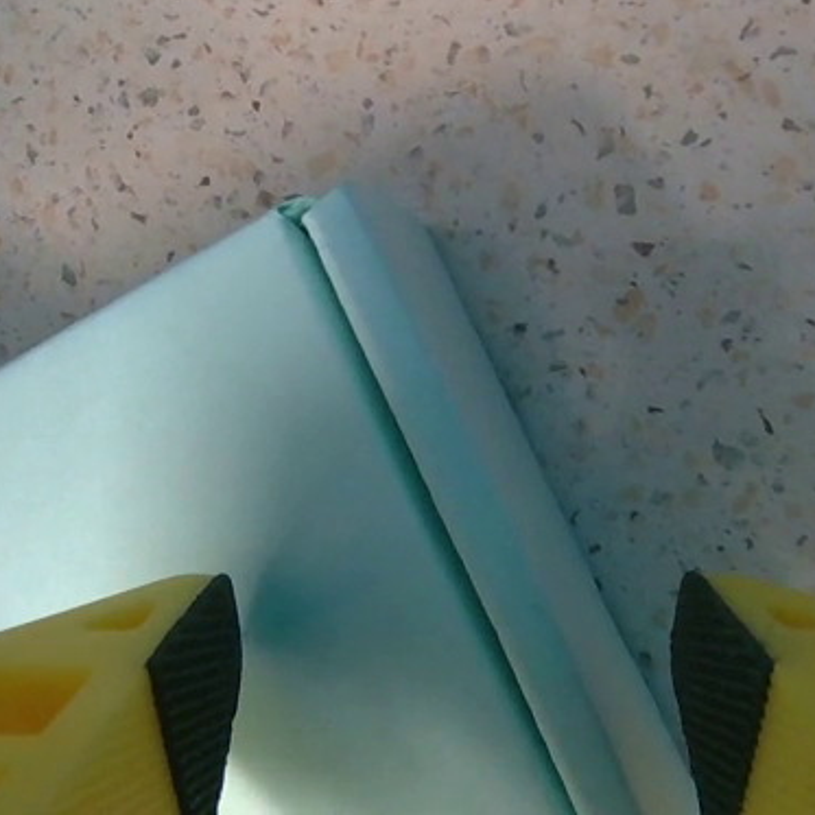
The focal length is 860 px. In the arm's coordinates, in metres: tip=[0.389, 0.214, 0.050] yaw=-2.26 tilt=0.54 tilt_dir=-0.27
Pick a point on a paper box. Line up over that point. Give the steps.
Paper box: pixel (180, 466)
Going straight down, the gripper lands at: (459, 614)
Gap right in the picture ~ -0.033 m
Gap up in the picture ~ 0.015 m
Picture right, in the arm's axes = (cos(yaw), sin(yaw)) = (cos(-2.26), sin(-2.26)) = (-0.636, -0.772)
Picture up, in the arm's axes = (-sin(yaw), cos(yaw)) = (0.772, -0.636)
Move = gap right * picture right + gap up * picture up = -0.033 * (-0.636, -0.772) + 0.015 * (0.772, -0.636) = (0.033, 0.016) m
Target = tip + move = (0.389, 0.214) + (0.033, 0.016) = (0.422, 0.230) m
Distance to move = sqrt(0.033**2 + 0.016**2) = 0.037 m
Already lined up (within 0.02 m)? 0.037 >= 0.02, so no
